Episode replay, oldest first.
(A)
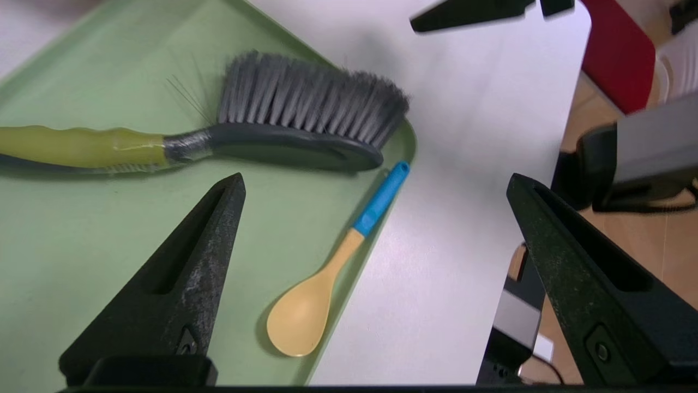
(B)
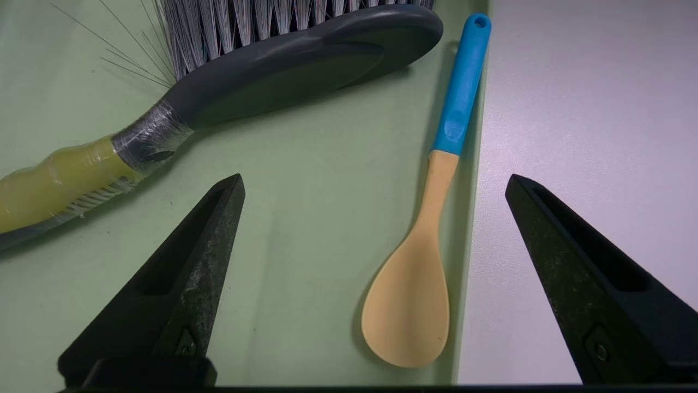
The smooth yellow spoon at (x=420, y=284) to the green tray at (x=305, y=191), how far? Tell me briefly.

I get 7.5 cm.

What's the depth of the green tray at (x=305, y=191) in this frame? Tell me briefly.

Around 18.6 cm.

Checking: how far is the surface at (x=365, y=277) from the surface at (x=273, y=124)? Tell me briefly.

That's roughly 9.4 cm.

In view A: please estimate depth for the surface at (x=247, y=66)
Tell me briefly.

The surface at (x=247, y=66) sits about 25.7 cm away.

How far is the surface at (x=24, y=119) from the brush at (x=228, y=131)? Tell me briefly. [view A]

Somewhere around 13.0 cm.

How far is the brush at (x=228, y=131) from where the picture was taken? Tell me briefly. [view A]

Depth: 24.2 cm.

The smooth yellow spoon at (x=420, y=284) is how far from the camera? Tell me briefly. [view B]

Estimated at 17.4 cm.

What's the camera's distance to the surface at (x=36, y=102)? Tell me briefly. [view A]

23.3 cm, roughly.

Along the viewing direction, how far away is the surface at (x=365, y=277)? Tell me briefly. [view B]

Approximately 17.9 cm.

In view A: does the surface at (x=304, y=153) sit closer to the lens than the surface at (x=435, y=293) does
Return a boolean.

True

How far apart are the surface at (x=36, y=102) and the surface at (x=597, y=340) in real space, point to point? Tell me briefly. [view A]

Close to 31.9 cm.

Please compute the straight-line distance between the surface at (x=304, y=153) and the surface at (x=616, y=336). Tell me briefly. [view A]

21.9 cm or so.

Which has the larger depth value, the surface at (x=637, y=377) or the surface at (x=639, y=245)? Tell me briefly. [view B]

The surface at (x=639, y=245), I'd say.

